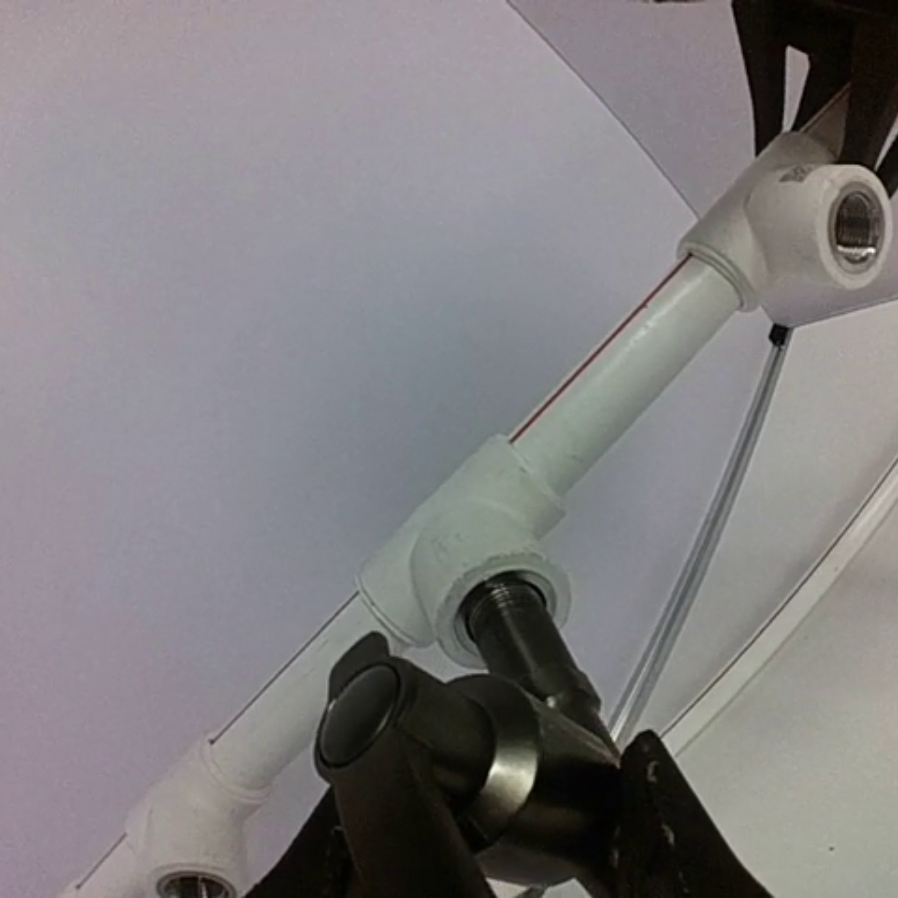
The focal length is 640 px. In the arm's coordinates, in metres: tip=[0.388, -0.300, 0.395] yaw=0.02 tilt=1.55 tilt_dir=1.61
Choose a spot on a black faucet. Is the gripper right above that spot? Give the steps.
Black faucet: at (509, 739)
Going straight down, the gripper lands at: (515, 759)
Gap right in the picture ≈ 0.010 m
Gap up in the picture ≈ -0.008 m (measured in the arm's xy plane; from this camera angle, the point appears above the landing spot)
Picture right, in the arm's axes = (cos(yaw), sin(yaw)) = (cos(0.02), sin(0.02)) = (1.000, 0.020)
Picture up, in the arm's axes = (-sin(yaw), cos(yaw)) = (-0.020, 1.000)
Move = gap right × picture right + gap up × picture up = 0.010 × (1.000, 0.020) + (-0.008) × (-0.020, 1.000) = (0.010, -0.008) m
Target = tip + move = (0.388, -0.300) + (0.010, -0.008) = (0.398, -0.308) m
Distance to move = √(0.010² + (-0.008)²) = 0.013 m
Lined up (within 0.02 m)? 0.013 < 0.02, so yes
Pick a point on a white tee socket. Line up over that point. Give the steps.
White tee socket: at (463, 564)
Going straight down, the gripper lands at: (515, 759)
Gap right in the picture ≈ -0.020 m
Gap up in the picture ≈ 0.069 m
Picture right, in the arm's axes = (cos(yaw), sin(yaw)) = (cos(0.02), sin(0.02)) = (1.000, 0.020)
Picture up, in the arm's axes = (-sin(yaw), cos(yaw)) = (-0.020, 1.000)
Move = gap right × picture right + gap up × picture up = -0.020 × (1.000, 0.020) + 0.069 × (-0.020, 1.000) = (-0.021, 0.069) m
Target = tip + move = (0.388, -0.300) + (-0.021, 0.069) = (0.367, -0.231) m
Distance to move = √((-0.021)² + 0.069²) = 0.072 m
Already lined up (within 0.02 m)? 0.072 ≥ 0.02, so no
